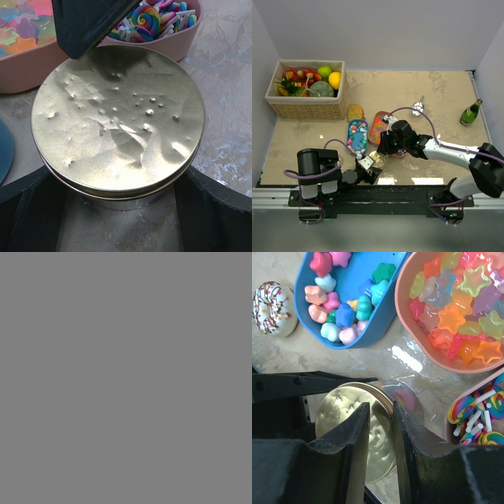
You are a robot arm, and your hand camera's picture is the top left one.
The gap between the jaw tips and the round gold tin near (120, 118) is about 6.4 centimeters.
